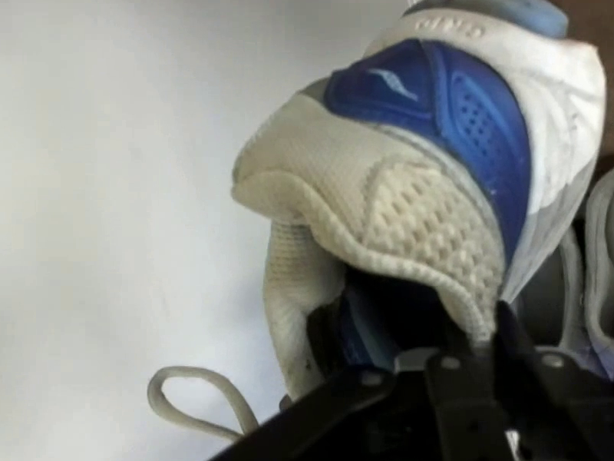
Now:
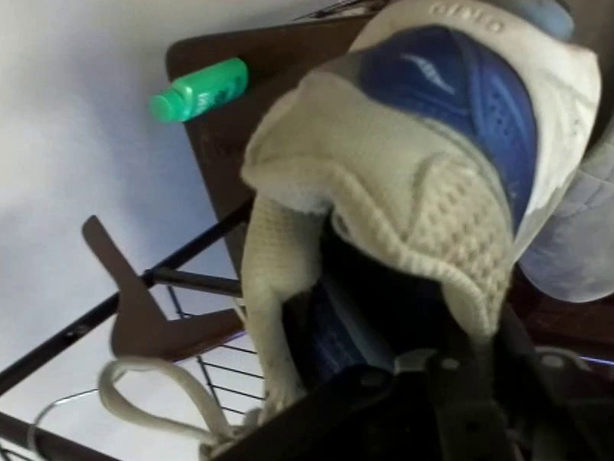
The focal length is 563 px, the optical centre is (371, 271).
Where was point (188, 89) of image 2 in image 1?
hidden
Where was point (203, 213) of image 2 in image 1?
hidden
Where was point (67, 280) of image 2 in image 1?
hidden
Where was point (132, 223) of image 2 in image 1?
hidden
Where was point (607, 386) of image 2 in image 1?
on the gripper
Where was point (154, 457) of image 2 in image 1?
out of view
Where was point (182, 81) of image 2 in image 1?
hidden
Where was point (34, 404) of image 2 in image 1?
out of view
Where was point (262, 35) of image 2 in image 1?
hidden
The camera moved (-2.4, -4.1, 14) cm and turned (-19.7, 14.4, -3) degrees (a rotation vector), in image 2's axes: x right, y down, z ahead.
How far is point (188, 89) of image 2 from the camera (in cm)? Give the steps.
In image 1: hidden, so can't triangulate
Depth by eye ≈ 46.8 cm
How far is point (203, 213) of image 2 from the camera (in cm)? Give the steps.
In image 1: hidden, so can't triangulate
Depth by eye ≈ 96.2 cm
